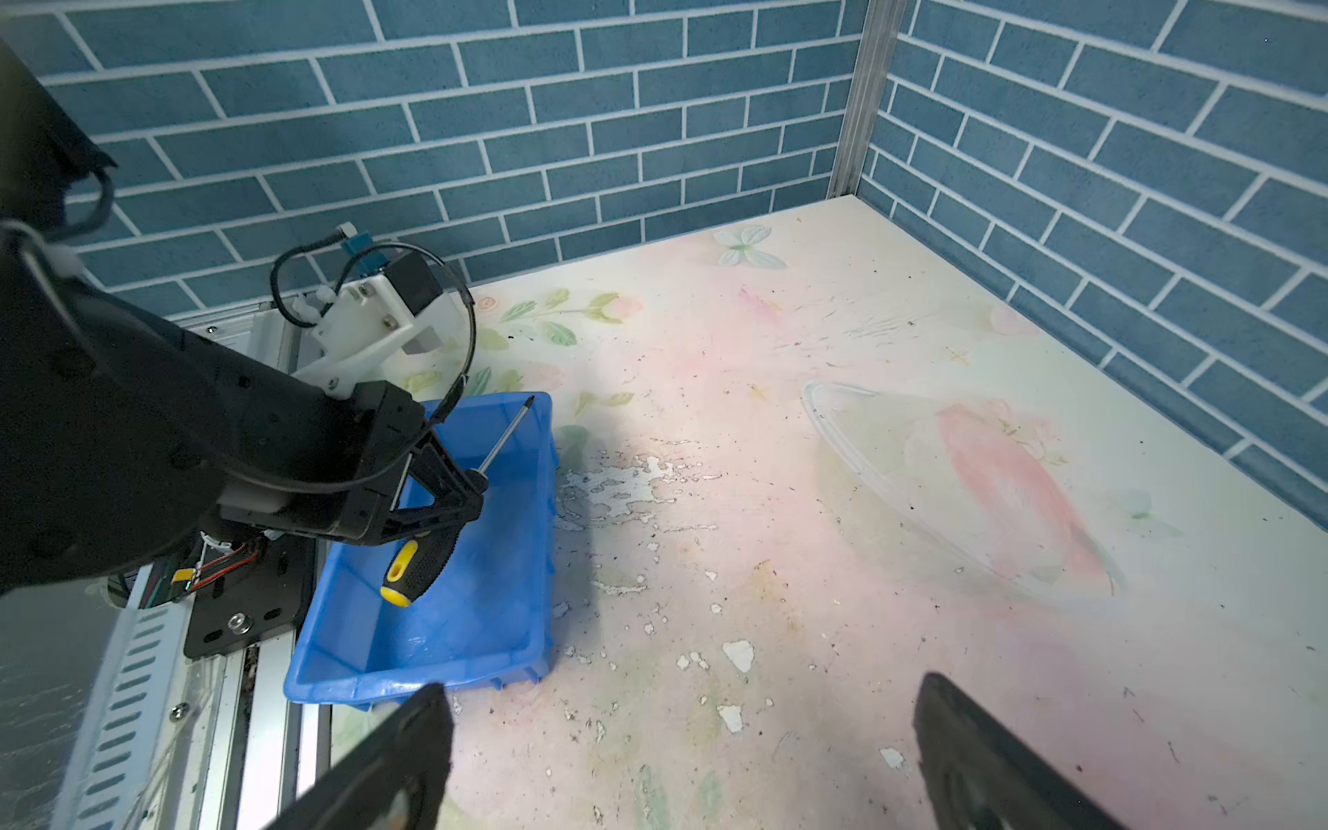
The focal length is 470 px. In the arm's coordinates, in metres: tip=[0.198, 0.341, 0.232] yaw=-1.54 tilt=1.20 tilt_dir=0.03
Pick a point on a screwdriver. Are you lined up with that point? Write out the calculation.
Screwdriver: at (422, 557)
Where the gripper would land if it went straight down: (667, 810)
Gap right in the image ≈ -0.129 m
Gap up in the image ≈ 0.091 m
Image right, in the arm's axes = (cos(yaw), sin(yaw)) = (cos(-1.54), sin(-1.54)) = (0.031, -1.000)
Image up, in the arm's axes = (-sin(yaw), cos(yaw)) = (1.000, 0.031)
Move = gap right × image right + gap up × image up = -0.129 × (0.031, -1.000) + 0.091 × (1.000, 0.031) = (0.087, 0.132) m
New position = tip + move = (0.198, 0.341) + (0.087, 0.132) = (0.285, 0.473) m
Length of the move = √(0.087² + 0.132²) = 0.158 m
Lined up (within 0.02 m)? 0.158 ≥ 0.02, so no
